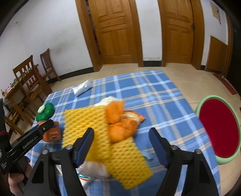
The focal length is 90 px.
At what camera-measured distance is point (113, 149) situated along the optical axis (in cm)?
12.8

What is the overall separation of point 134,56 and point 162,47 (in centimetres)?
60.3

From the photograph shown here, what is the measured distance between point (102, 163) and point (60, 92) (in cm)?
38.9

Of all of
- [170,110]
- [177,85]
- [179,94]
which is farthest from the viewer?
[177,85]

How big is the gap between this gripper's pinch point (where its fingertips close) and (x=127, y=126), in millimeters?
22

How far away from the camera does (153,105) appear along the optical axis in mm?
225

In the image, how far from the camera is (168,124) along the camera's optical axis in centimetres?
18.0

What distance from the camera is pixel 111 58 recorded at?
183.0 centimetres

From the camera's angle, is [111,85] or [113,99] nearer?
[113,99]

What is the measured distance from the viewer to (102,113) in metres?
0.134

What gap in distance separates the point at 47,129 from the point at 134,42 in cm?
182.9

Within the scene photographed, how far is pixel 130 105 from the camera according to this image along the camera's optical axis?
23.7 cm

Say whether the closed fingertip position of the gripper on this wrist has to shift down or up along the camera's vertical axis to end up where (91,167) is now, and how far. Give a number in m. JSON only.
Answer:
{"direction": "down", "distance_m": 0.052}

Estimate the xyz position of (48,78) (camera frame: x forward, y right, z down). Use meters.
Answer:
(1.879, -1.960, -0.718)

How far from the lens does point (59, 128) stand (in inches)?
7.24

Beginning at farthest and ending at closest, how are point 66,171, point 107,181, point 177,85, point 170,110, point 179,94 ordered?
point 177,85
point 179,94
point 170,110
point 107,181
point 66,171

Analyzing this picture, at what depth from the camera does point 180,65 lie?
154.7 cm

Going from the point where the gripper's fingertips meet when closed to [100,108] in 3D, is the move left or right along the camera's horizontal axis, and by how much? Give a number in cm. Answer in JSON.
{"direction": "left", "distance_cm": 3.2}

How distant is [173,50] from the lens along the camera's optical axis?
144.1 cm

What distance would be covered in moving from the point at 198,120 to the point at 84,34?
73.05 inches

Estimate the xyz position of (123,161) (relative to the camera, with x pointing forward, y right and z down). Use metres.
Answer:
(0.118, 0.004, 0.084)

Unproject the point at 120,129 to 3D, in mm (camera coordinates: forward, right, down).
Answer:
(146, -1, 40)

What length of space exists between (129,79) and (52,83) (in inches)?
101.29

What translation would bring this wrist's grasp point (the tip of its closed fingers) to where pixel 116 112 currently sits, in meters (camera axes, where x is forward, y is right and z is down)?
(0.027, -0.008, -0.024)

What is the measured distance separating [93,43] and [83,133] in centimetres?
188.5

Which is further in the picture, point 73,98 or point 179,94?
point 73,98

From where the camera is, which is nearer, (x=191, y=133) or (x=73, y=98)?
(x=191, y=133)
